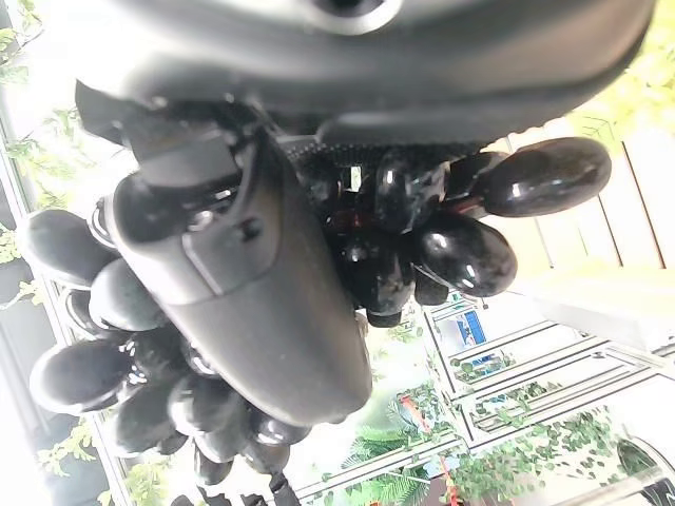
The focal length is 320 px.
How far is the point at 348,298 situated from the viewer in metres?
0.087

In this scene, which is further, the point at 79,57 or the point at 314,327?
the point at 314,327

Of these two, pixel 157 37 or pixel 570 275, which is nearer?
pixel 157 37

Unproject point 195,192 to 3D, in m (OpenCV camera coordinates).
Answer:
(-0.024, -0.012, 0.055)

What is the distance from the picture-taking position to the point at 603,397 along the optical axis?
3.153ft

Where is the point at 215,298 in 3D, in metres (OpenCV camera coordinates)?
(-0.021, 0.007, 0.058)

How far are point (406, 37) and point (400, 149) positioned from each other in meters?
0.035

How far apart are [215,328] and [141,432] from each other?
62 mm

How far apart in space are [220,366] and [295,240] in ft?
0.105

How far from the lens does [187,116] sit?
50mm

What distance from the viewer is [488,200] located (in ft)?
0.283

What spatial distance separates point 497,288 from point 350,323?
0.041m

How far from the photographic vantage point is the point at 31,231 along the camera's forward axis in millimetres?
88

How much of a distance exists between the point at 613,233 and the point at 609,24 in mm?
553

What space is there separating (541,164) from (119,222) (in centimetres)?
9.4

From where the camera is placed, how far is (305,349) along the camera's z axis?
7.1 cm

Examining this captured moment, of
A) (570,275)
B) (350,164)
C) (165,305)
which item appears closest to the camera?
(165,305)

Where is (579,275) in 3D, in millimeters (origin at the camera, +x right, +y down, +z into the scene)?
(390, 23, 495)

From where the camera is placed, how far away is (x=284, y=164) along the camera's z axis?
0.062 meters

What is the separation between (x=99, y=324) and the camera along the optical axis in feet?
0.310

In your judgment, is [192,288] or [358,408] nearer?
[192,288]

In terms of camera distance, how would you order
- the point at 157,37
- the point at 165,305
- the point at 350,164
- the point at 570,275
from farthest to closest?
1. the point at 570,275
2. the point at 350,164
3. the point at 165,305
4. the point at 157,37

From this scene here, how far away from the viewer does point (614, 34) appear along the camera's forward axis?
43 millimetres
